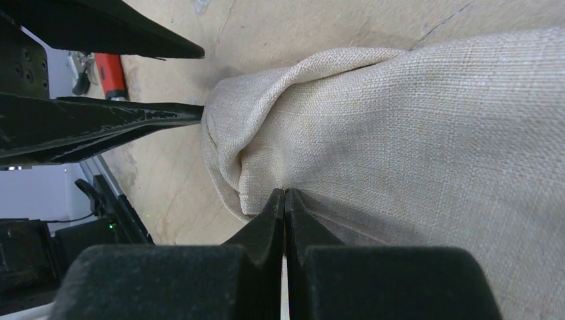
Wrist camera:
(1) Which is nearer to the camera, would you say: pixel x=528, y=74 or pixel x=209, y=212?
Solution: Pixel x=528, y=74
(2) Estimate the camera's range to pixel x=442, y=54. Use centimetres.
Solution: 8.4 cm
(3) How far does pixel x=267, y=27 lie from the point of view of this shot? Use centimetres.
Solution: 15.0 cm
